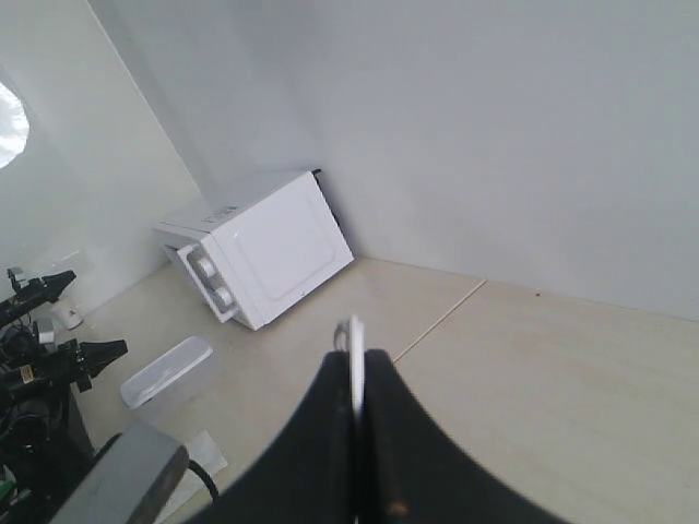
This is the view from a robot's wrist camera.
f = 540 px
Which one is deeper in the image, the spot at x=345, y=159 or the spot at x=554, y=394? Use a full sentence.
Between the spot at x=345, y=159 and the spot at x=554, y=394, the one that lies farther from the camera is the spot at x=345, y=159.
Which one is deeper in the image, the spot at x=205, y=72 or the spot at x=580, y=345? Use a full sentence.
Between the spot at x=205, y=72 and the spot at x=580, y=345, the one that lies farther from the camera is the spot at x=205, y=72.
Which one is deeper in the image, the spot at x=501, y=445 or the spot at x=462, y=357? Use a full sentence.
Between the spot at x=501, y=445 and the spot at x=462, y=357, the one that lies farther from the camera is the spot at x=462, y=357.
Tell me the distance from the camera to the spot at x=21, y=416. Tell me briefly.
The depth of the spot at x=21, y=416 is 92 centimeters.
